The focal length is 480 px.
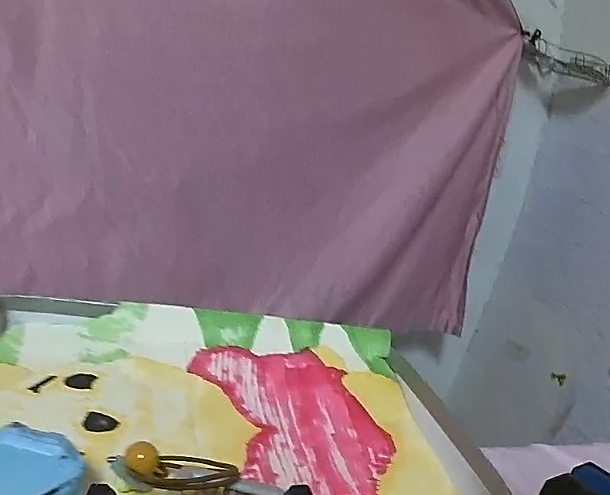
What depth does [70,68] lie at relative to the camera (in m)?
0.771

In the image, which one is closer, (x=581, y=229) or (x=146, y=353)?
(x=146, y=353)

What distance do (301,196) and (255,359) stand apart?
68.2 centimetres

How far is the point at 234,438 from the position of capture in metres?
0.282

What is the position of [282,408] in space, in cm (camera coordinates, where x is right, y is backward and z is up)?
(-1.5, -33.1, -11.6)

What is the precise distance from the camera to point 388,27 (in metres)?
0.995

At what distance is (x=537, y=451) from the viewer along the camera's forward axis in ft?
1.272

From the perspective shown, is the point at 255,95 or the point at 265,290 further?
the point at 265,290

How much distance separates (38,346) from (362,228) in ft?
2.747

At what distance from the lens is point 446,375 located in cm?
147.4

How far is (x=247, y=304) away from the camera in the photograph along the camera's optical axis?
1.009m

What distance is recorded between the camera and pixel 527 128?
1295 millimetres

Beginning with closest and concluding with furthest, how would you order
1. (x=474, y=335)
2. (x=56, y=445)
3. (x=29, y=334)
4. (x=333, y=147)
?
(x=56, y=445), (x=29, y=334), (x=333, y=147), (x=474, y=335)

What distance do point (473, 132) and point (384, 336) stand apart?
0.860 m

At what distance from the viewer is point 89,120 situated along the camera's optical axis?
80.7cm

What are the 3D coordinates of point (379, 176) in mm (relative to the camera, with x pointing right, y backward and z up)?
(172, -1074, 165)

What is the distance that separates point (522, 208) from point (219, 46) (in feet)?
3.233

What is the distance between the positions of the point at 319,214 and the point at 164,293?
0.372 m

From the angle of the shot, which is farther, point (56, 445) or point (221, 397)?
point (221, 397)

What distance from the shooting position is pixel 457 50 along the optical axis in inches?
41.84

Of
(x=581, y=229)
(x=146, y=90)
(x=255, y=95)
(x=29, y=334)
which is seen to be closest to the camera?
(x=29, y=334)

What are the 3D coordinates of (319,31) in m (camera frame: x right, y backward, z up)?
(0.052, -0.950, 0.467)

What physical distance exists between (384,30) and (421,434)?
0.914 metres
